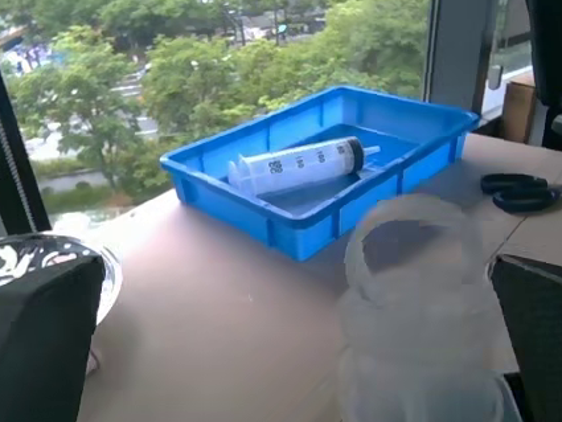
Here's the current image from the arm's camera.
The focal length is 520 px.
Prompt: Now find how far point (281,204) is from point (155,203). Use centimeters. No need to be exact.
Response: 16 centimeters

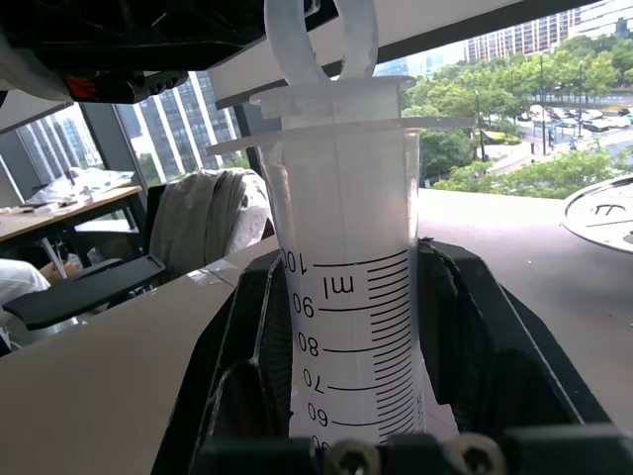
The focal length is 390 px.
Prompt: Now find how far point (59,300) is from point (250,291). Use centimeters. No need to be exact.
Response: 96 centimeters

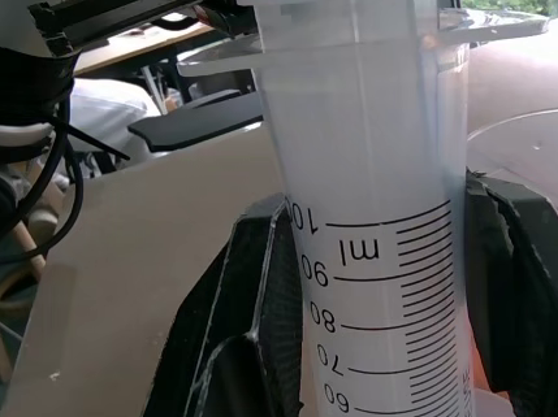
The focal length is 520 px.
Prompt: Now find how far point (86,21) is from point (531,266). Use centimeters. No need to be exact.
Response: 8 centimeters

